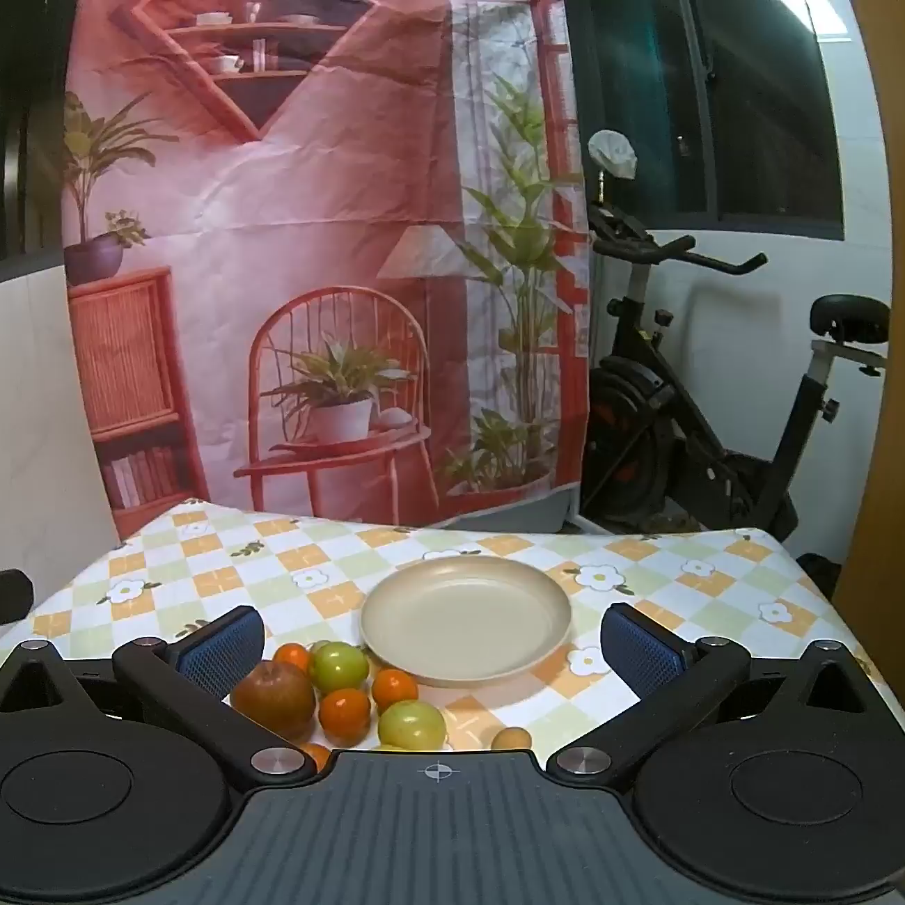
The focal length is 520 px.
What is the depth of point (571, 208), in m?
1.22
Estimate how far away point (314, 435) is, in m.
1.10
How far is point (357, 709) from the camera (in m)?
0.36
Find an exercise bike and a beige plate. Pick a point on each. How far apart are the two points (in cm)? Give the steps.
Exercise bike: pixel (655, 450), depth: about 137.4 cm
Beige plate: pixel (450, 620), depth: about 49.2 cm
Gap in the image plane: about 64.9 cm
Depth gap = 137.4 - 49.2 = 88.2 cm
Straight-line distance = sqrt(gap in the image plane^2 + depth gap^2) = sqrt(64.9^2 + 88.2^2) = 109.5 cm
